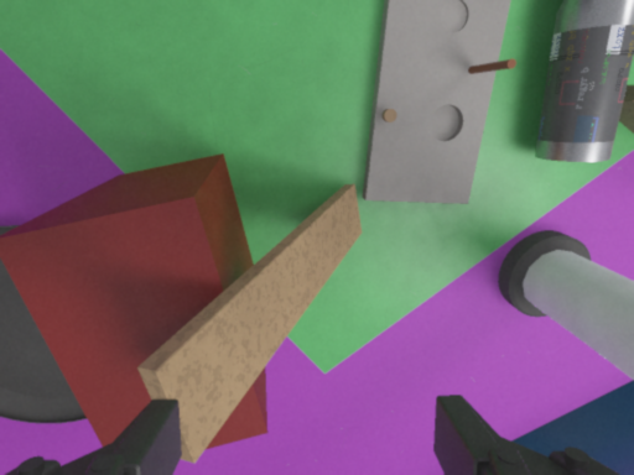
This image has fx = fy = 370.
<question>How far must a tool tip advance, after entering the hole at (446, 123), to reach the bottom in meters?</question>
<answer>0.008</answer>
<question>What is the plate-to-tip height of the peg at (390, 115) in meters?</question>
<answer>0.007</answer>
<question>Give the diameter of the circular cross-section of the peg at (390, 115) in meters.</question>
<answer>0.010</answer>
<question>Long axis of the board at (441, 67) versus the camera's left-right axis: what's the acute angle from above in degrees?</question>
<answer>86</answer>
